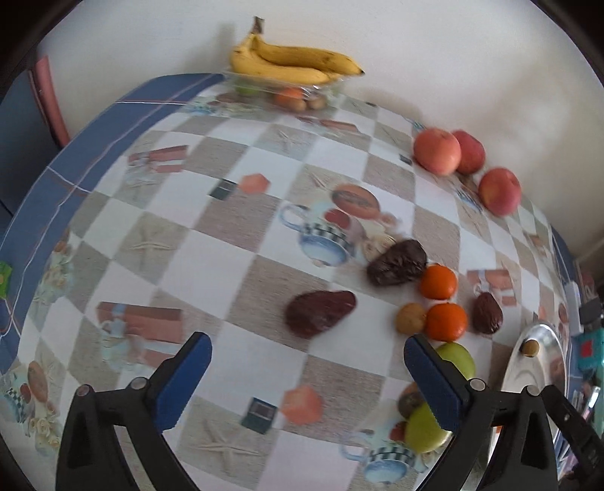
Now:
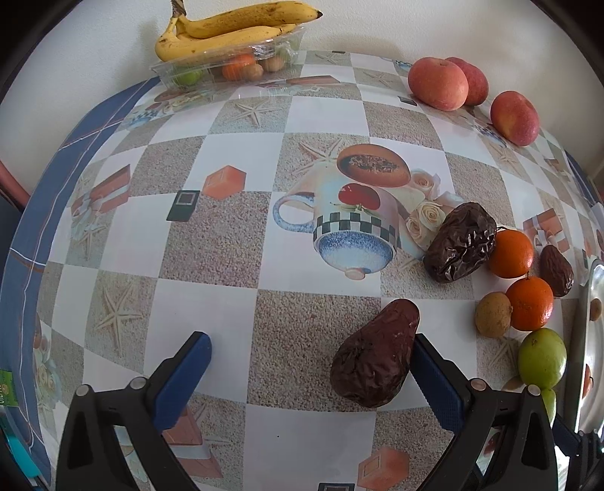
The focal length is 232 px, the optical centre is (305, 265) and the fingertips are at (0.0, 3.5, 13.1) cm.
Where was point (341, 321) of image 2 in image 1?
[300, 287]
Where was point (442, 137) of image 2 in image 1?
[419, 193]
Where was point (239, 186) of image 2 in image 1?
[263, 189]
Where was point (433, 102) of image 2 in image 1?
[426, 164]
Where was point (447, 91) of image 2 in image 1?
[439, 159]
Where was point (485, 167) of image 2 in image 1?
[446, 223]
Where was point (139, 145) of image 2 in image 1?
[197, 133]
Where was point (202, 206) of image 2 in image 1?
[235, 194]
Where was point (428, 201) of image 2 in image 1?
[386, 234]
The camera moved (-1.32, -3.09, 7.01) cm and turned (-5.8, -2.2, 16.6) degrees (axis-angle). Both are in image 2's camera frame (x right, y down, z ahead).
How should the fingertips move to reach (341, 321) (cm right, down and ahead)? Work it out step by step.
Same point in image 1: (300, 287)
Lens distortion: small
Corrected for the turn = (300, 287) rotated by (5.8, 2.2, -16.6) degrees = (312, 263)
Parallax in y = 263 − 321 = -58 px
Pixels from centre = 263 − 265 = -2 px
Depth = (focal length × move down − pixels from centre × move ahead) / parallax = (232 × (-3.09) − (-2) × 7.01) / (-58) = (-716.88 − (-14.02)) / (-58) = -702.86 / (-58) = 12.1 cm
Right of the camera = (x − centre x) × depth / focal length = (341 − 305) × 12.1 / 232 = 1.9 cm
Down from the camera = (y − centre y) × depth / focal length = (321 − 265) × 12.1 / 232 = 2.9 cm
Offset = (right, down, depth) − fingertips = (1.9, 2.9, 12.1) − (0.0, 3.5, 13.1) = (1.9, -0.6, -1.0) cm
Between the fingers? yes
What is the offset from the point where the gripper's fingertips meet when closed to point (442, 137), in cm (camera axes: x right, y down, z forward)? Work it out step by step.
Same point in image 1: (419, 193)
Lens distortion: too large to triangulate
Depth by eye ≈ 16.3 cm
Right of the camera ≈ 12.7 cm
Down from the camera ≈ -11.8 cm
Offset = (right, down, depth) − fingertips = (12.7, -11.8, 16.3) − (0.0, 3.5, 13.1) = (12.7, -15.3, 3.2) cm
Between the fingers? no
